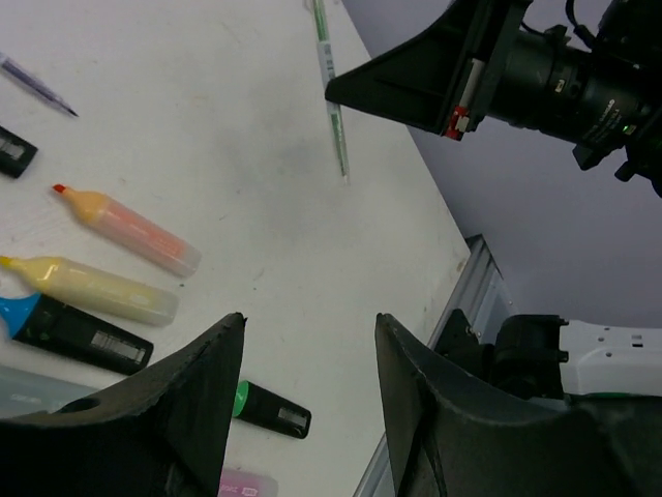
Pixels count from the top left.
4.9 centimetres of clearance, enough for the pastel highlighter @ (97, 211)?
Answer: yes
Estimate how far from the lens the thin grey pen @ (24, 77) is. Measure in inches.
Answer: 10.1 inches
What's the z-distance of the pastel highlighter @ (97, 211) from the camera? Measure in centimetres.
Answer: 25.9 centimetres
